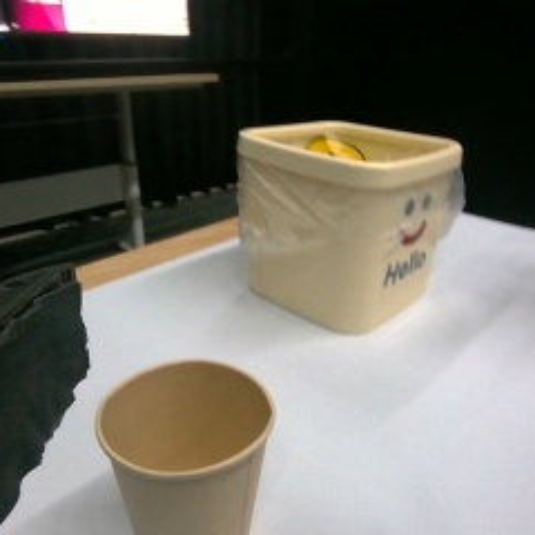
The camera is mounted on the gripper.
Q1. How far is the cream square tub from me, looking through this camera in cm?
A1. 36.8

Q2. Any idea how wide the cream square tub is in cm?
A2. 19.5

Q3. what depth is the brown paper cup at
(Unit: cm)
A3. 25.7

